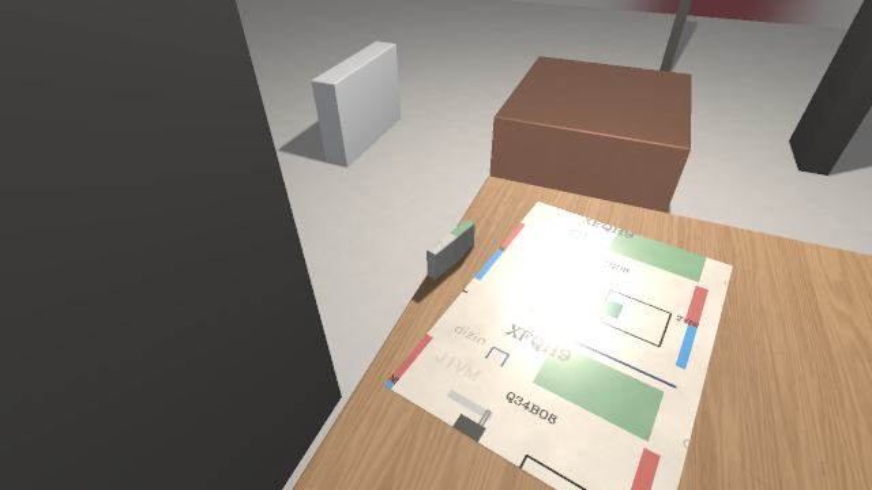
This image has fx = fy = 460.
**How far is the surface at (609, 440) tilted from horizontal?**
0 degrees

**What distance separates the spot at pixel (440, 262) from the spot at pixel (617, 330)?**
17.0 cm

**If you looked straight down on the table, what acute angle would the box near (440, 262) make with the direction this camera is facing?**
41 degrees

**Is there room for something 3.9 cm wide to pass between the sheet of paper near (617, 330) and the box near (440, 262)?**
Nope

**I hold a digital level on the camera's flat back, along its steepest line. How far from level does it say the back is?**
50 degrees

